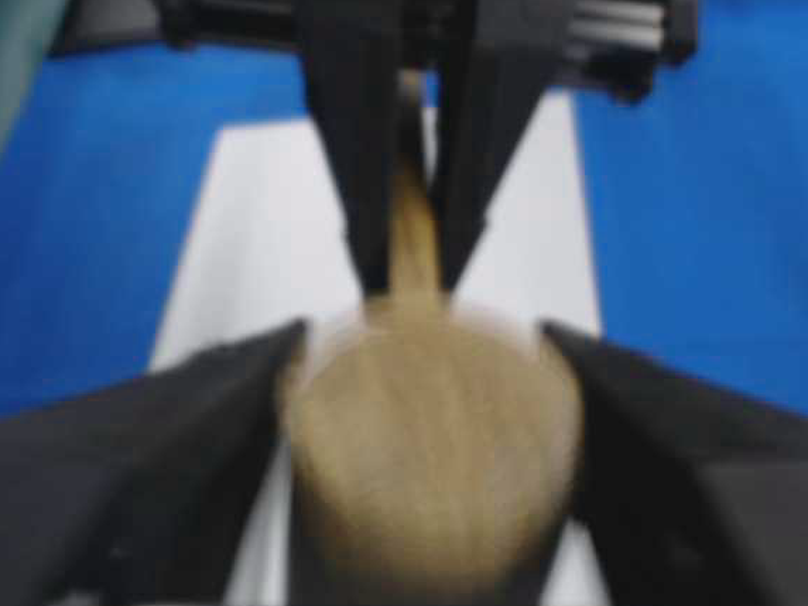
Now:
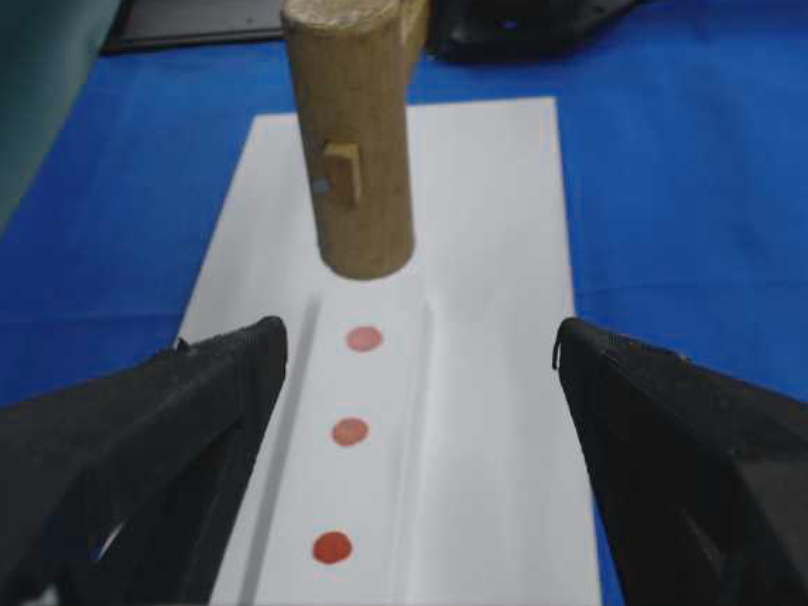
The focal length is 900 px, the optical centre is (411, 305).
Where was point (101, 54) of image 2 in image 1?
[48, 55]
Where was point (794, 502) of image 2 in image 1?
on the gripper
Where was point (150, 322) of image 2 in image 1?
hidden
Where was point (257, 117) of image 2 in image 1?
[225, 132]
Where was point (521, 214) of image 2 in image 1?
[539, 248]
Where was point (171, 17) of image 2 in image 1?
[128, 8]
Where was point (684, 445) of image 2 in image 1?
on the gripper
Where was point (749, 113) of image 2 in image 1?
[804, 110]
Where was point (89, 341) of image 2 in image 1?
hidden
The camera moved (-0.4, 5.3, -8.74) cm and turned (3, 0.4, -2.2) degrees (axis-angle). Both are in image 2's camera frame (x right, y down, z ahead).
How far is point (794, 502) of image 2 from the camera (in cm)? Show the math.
In image 1: it moves with the camera, so can't triangulate
Estimated depth ≈ 8.9 cm
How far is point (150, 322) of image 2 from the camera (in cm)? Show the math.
In image 1: hidden, so can't triangulate
Estimated depth ≈ 51.4 cm
